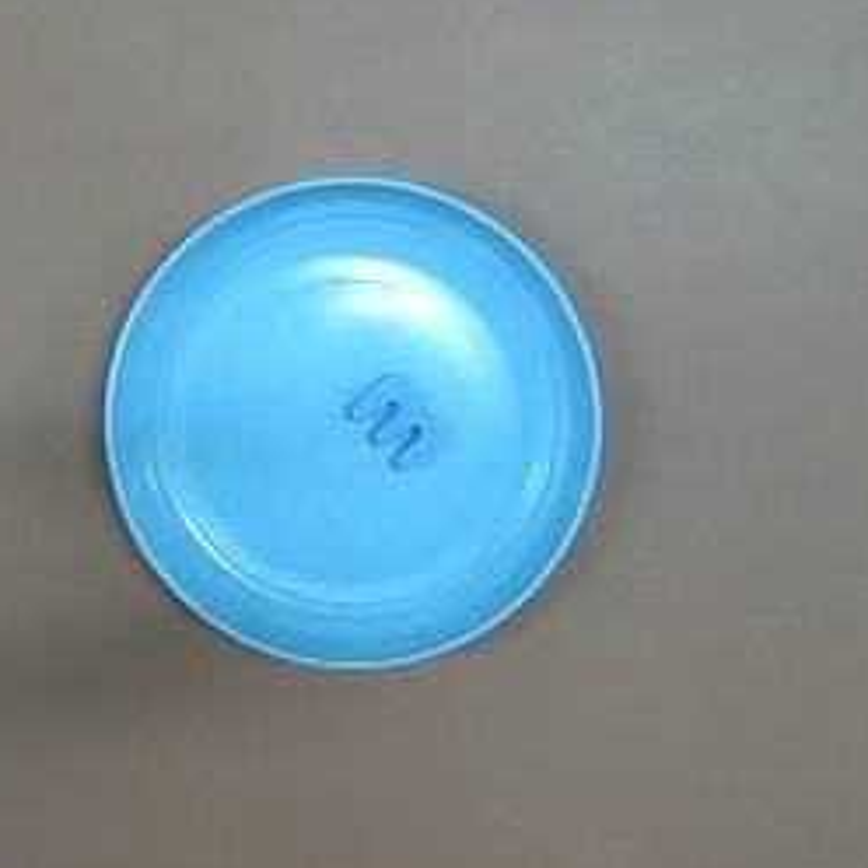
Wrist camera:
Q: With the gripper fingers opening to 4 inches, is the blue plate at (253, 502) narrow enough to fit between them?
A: no
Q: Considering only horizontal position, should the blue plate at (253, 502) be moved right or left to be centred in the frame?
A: right
